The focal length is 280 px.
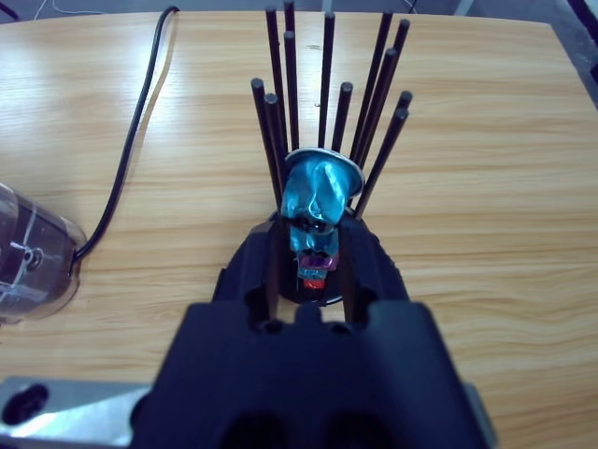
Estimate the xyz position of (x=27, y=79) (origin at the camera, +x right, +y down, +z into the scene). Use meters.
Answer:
(-0.348, -0.198, 0.329)

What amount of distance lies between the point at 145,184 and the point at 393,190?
26.1 cm

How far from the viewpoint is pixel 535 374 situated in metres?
0.242

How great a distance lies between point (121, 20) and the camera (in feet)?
1.212

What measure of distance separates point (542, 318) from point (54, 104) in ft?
1.878

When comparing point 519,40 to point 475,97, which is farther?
point 519,40

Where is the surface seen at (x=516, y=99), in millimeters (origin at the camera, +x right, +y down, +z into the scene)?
(267, -176, 349)

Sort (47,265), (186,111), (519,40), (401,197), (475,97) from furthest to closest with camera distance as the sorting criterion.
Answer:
(519,40) → (475,97) → (186,111) → (401,197) → (47,265)

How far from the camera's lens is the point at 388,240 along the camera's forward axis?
10.99 inches

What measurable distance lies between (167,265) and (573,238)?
416 mm

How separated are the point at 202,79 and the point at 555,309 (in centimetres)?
45.9

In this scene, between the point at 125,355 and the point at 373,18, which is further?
the point at 373,18

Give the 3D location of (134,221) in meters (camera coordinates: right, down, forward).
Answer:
(-0.170, -0.016, 0.273)

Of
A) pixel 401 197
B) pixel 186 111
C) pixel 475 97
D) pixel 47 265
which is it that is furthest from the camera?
pixel 475 97

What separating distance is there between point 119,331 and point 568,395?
399 millimetres

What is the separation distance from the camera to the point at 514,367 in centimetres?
24.4

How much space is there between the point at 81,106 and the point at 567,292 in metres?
0.562

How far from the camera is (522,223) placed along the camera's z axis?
29.2cm

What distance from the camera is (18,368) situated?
22.2 cm

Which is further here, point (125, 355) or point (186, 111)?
point (186, 111)

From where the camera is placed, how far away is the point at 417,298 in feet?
0.856

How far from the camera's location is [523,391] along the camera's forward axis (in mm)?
237

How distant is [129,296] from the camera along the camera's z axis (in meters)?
0.249
